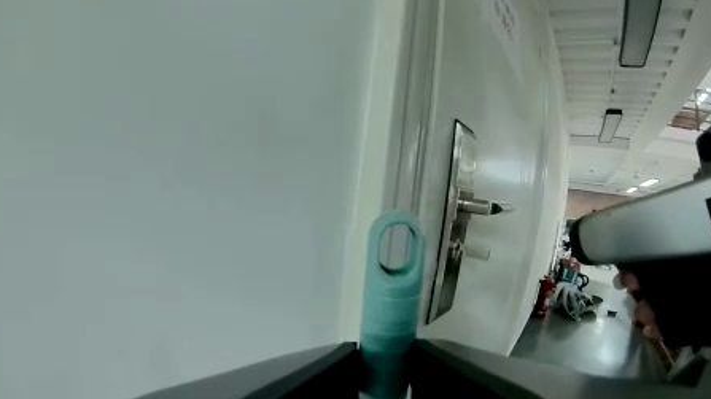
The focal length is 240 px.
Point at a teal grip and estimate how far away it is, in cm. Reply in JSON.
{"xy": [390, 320], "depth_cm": 9.3}
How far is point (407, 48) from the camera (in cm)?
20.7
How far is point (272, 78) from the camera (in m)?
0.146
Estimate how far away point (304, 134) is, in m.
0.174
